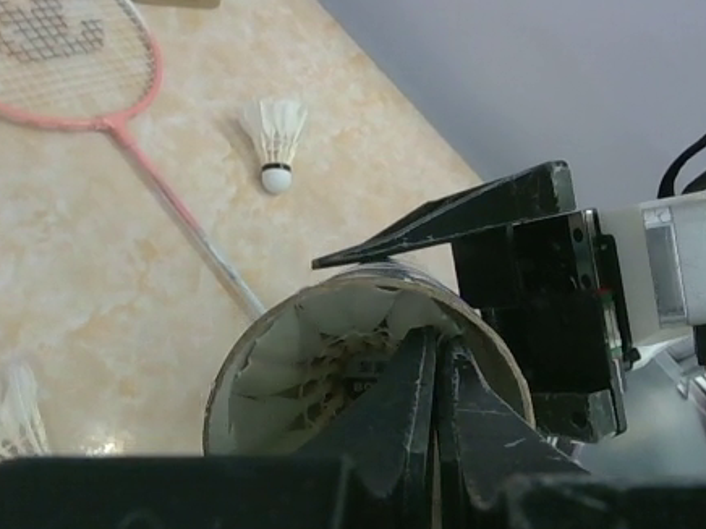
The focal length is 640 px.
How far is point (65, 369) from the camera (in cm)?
41.4
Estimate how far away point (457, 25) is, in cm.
79.4
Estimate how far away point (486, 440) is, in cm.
8.5
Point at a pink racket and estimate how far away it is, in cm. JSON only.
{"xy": [28, 18], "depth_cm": 51.0}
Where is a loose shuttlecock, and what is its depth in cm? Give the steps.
Location: (279, 141)
Opposite edges: (273, 99), (273, 193)
Size in pixels = 193 − 99 = 94 px
Physical size ≈ 8.5 cm
Distance = focal length × physical size / size in pixels = 640 × 8.5 / 94 = 57.9 cm
